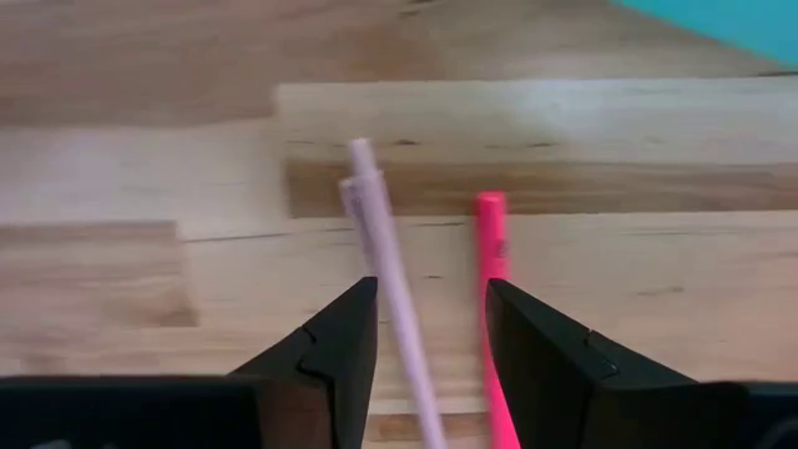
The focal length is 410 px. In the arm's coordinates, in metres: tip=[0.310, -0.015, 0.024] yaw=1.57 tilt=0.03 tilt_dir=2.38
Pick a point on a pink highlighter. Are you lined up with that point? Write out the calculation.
Pink highlighter: pixel (491, 205)
Going straight down, the gripper lands at: (428, 245)
Offset right in the picture ≈ 0.021 m
Offset up in the picture ≈ 0.016 m
Picture right, in the arm's axes = (cos(yaw), sin(yaw)) = (cos(1.57), sin(1.57)) = (0.001, 1.000)
Picture up, in the arm's axes = (-sin(yaw), cos(yaw)) = (-1.000, 0.001)
Move = offset right × picture right + offset up × picture up = 0.021 × (0.001, 1.000) + 0.016 × (-1.000, 0.001) = (-0.016, 0.021) m
Target = tip + move = (0.310, -0.015) + (-0.016, 0.021) = (0.294, 0.006) m
Length of the move = √((-0.016)² + 0.021²) = 0.026 m
Lined up (within 0.02 m)? 0.026 ≥ 0.02, so no
